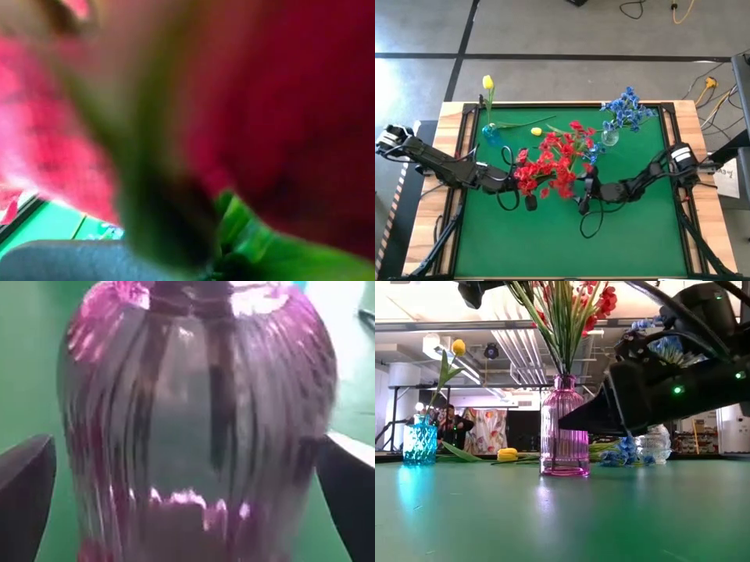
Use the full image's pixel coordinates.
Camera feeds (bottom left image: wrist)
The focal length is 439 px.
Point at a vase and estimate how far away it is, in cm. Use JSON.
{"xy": [191, 413], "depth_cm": 8.4}
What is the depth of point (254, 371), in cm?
8.4
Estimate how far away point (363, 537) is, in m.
0.089
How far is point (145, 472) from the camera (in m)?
0.091
